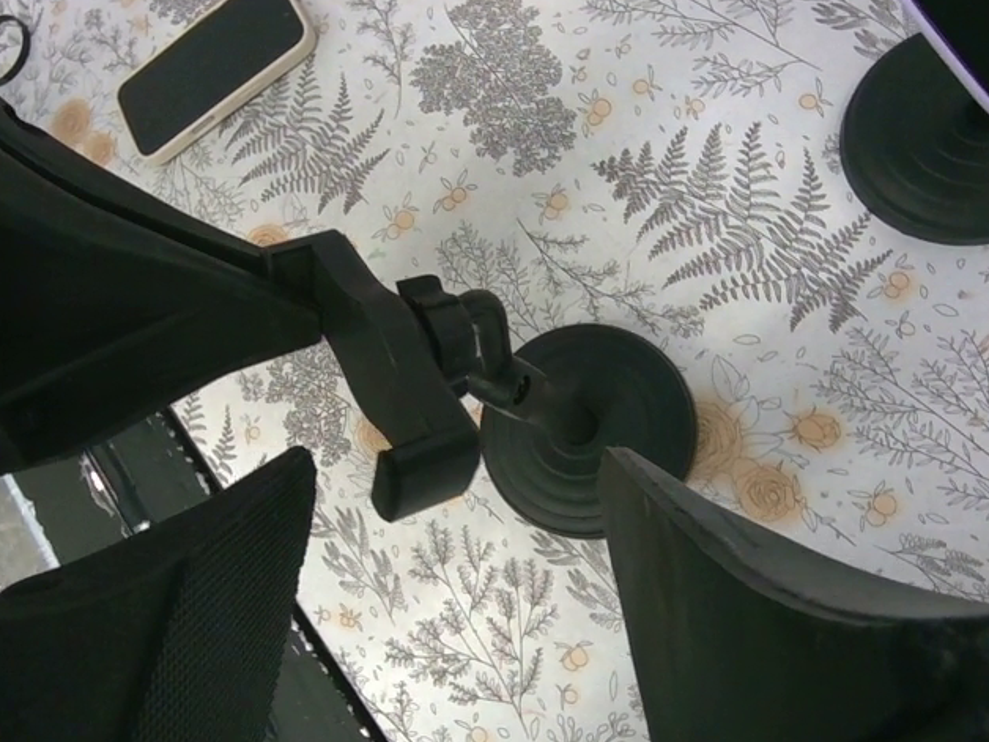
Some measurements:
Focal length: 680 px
To be level with the phone stand near (x=967, y=180), the gripper must still advance 190 millimeters.
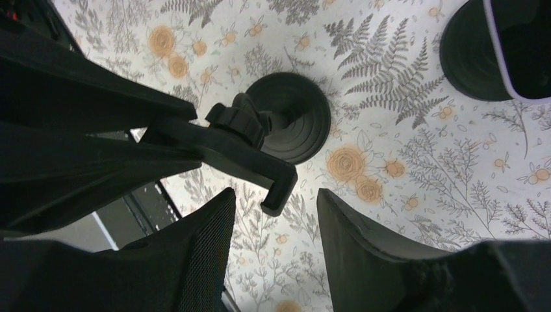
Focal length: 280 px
To be level with the phone near (x=519, y=17), the gripper must still advance 192 millimeters.
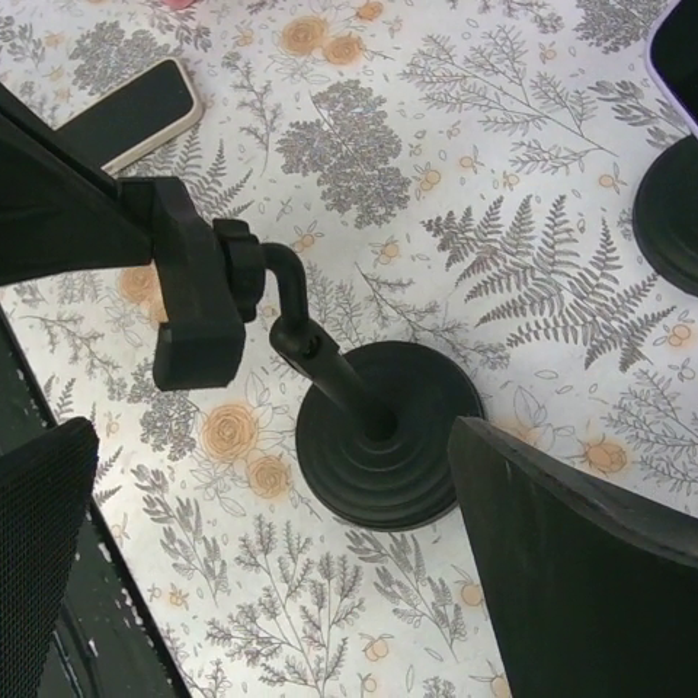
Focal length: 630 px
To be level with the phone near (x=150, y=109), the gripper must still advance 410 millimeters.
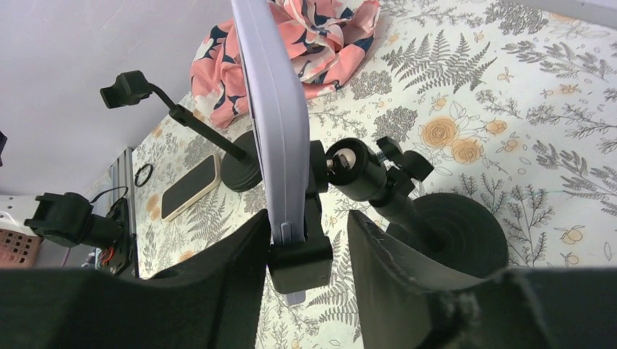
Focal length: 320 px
To be level with the phone stand near (x=132, y=89), the gripper must still advance 223 millimeters.
